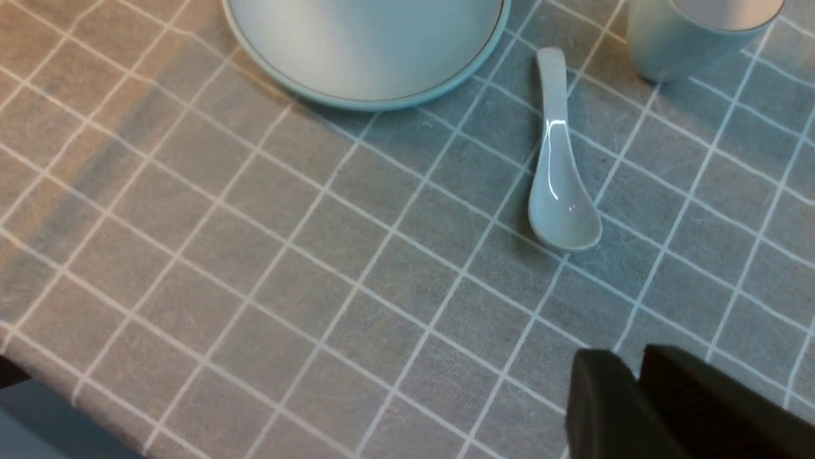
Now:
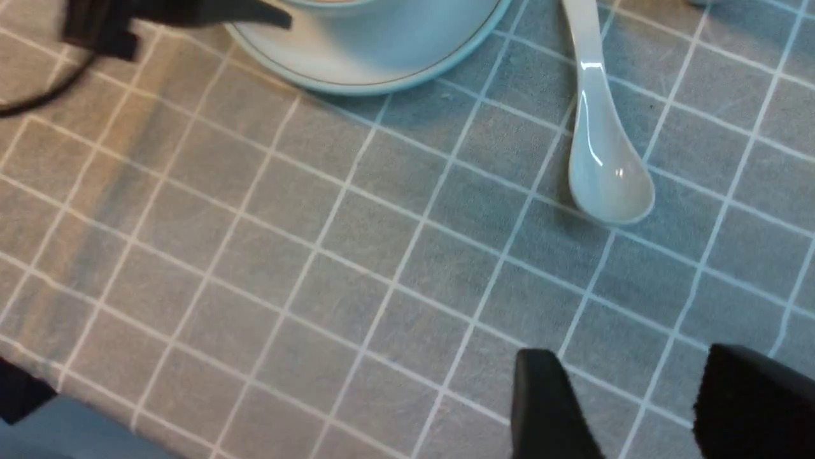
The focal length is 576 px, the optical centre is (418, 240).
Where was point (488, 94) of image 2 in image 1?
[463, 129]
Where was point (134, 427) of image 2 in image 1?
[75, 397]
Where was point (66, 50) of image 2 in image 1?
[72, 29]
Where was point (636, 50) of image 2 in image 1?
[595, 110]
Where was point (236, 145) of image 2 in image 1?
[225, 138]
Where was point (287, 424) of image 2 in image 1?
[234, 409]
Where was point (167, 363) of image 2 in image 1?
[122, 335]
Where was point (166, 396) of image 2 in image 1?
[116, 368]
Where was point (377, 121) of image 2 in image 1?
[360, 137]
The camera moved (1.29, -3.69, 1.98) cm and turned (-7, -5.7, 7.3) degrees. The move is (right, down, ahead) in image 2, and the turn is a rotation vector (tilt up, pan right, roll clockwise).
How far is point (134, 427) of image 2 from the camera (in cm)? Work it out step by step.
Same point in image 1: (75, 397)
Lens distortion: small
With the camera's turn undone = (75, 397) rotated by (7, 5.7, -7.3) degrees = (173, 353)
Shift in y = 353 - 427 = -74 px
Pixels from centre = 353 - 240 = 113 px
Depth = (focal length * move down - pixels from centre * move ahead) / shift = (576 * (-3.69) - 113 * 1.98) / (-74) = (-2125.44 - 223.74) / (-74) = -2349.18 / (-74) = 31.7 cm
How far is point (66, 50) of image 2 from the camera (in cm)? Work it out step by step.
Same point in image 1: (72, 29)
Lens distortion: small
With the camera's turn undone = (72, 29) rotated by (7, 5.7, -7.3) degrees = (104, 3)
Shift in y = 3 - 50 = -47 px
Pixels from centre = 3 - 240 = -237 px
Depth = (focal length * move down - pixels from centre * move ahead) / shift = (576 * (-3.69) - (-237) * 1.98) / (-47) = (-2125.44 - (-469.26)) / (-47) = -1656.18 / (-47) = 35.2 cm
